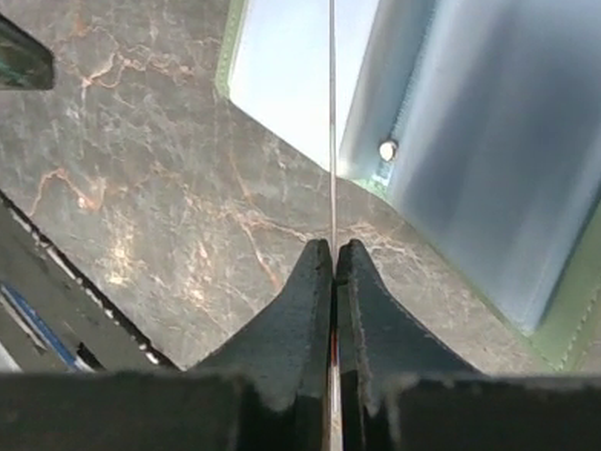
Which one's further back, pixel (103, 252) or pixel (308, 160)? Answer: pixel (103, 252)
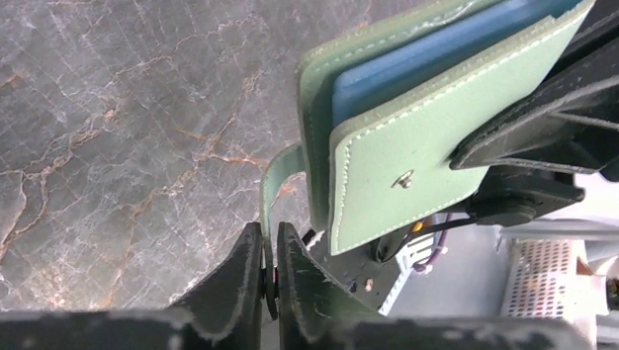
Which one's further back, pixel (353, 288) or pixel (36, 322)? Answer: pixel (353, 288)
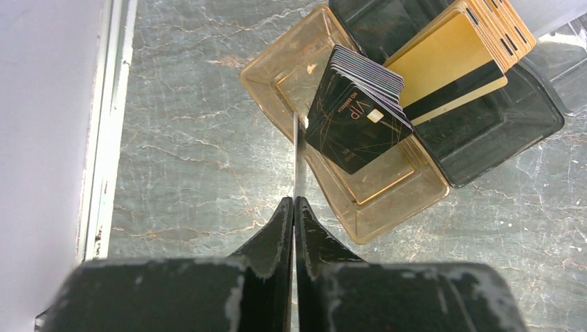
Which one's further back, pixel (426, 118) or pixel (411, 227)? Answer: pixel (411, 227)
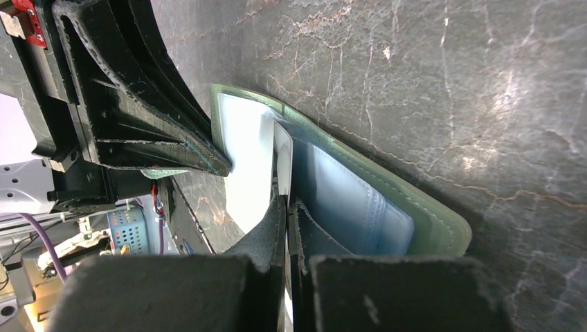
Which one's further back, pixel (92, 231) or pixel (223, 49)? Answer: pixel (92, 231)
